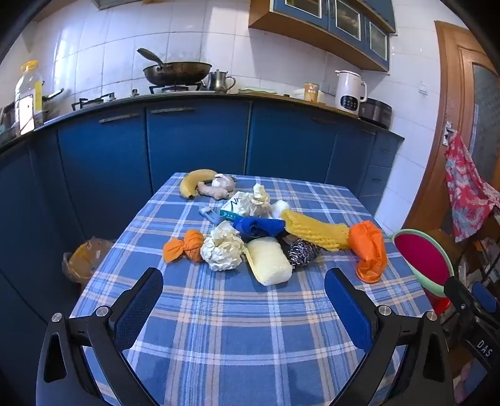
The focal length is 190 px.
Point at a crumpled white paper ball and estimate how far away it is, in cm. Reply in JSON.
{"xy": [222, 246], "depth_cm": 24.6}
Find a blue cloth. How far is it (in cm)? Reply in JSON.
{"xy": [258, 226], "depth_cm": 27.9}
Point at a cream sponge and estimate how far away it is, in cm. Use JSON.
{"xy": [270, 261], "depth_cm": 25.1}
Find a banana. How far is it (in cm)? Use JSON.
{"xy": [195, 181], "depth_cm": 45.7}
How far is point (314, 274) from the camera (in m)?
0.265
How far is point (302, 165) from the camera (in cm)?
87.1
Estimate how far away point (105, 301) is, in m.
0.182
